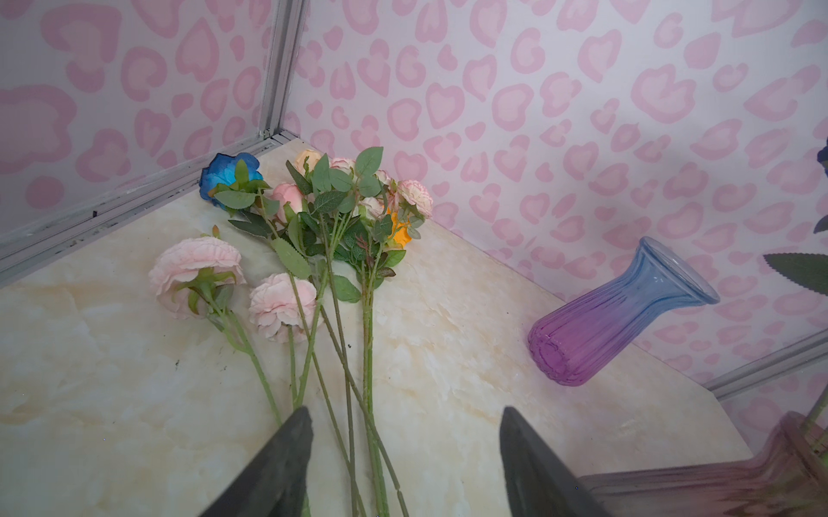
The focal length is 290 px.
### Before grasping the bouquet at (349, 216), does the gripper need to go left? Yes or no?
yes

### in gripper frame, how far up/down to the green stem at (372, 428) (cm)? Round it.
down by 16 cm

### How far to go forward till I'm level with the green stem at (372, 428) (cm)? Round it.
11 cm

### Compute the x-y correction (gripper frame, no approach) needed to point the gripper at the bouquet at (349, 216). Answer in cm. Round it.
left by 7 cm, down by 5 cm

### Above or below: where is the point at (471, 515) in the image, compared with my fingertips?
below

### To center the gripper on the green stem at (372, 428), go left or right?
left

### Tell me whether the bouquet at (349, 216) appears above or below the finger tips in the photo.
above

